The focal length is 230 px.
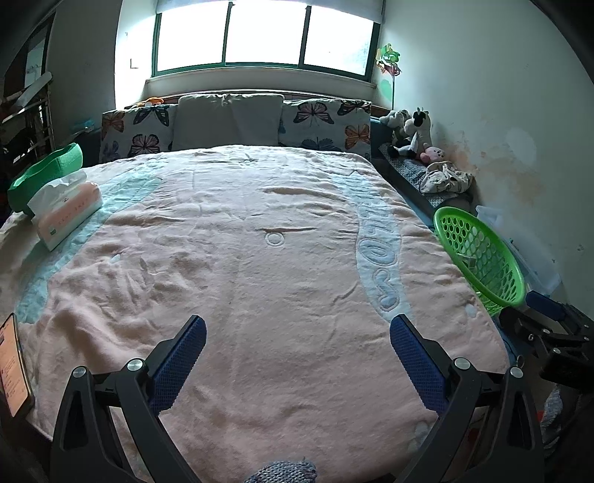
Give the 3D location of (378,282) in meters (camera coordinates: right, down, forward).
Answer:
(0.102, 0.036, 0.267)

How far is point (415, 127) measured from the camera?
110.5 cm

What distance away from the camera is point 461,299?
251mm

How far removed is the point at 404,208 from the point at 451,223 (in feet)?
0.522

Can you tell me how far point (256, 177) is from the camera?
0.438 m

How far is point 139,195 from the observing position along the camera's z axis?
361 millimetres

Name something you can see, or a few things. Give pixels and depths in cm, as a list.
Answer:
- basket (478, 256): 44.8 cm

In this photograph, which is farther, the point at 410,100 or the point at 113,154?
the point at 410,100

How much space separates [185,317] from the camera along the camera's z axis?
200mm

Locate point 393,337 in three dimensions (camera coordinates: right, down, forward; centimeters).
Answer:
(5.1, 4.5, 10.7)

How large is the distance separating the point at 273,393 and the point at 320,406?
39 mm

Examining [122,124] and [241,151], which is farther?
[122,124]

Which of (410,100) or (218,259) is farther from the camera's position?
(410,100)

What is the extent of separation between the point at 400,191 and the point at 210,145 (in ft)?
3.631

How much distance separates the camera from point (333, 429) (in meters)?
0.139

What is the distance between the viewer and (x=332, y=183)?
1.475 ft

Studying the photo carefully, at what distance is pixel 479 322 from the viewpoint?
0.225 meters

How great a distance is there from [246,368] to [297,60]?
228.1 centimetres
